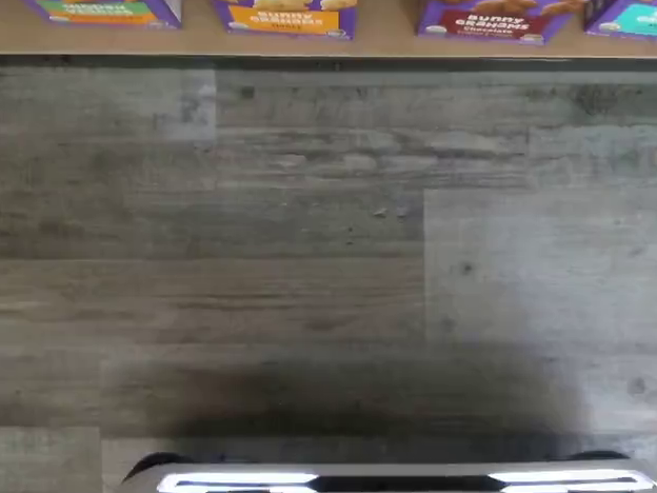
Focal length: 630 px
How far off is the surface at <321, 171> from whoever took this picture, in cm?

About 76.1 centimeters from the camera.

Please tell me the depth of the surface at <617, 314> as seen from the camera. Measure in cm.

It's about 75.7 centimeters away.

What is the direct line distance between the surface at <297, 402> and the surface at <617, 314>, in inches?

The distance is about 15.6 inches.

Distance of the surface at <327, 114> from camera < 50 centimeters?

No

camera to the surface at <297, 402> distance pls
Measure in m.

Somewhere near 0.760 meters.

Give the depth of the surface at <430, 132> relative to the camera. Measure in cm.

I'd estimate 76.1 centimeters.

